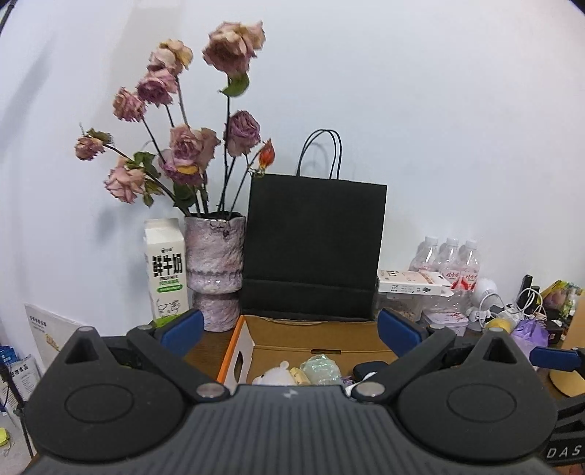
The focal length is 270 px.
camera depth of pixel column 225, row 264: 50.5cm
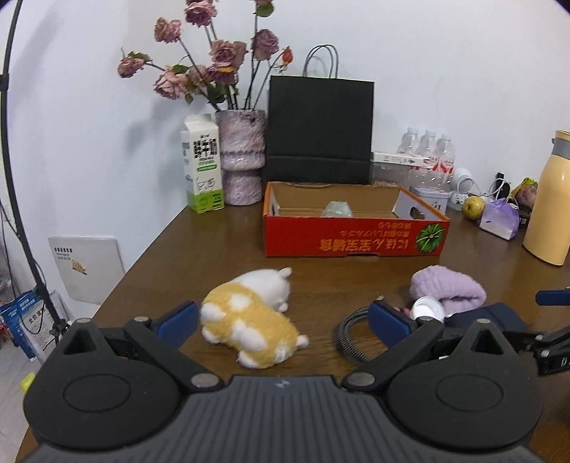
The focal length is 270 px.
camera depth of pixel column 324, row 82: 54.8cm
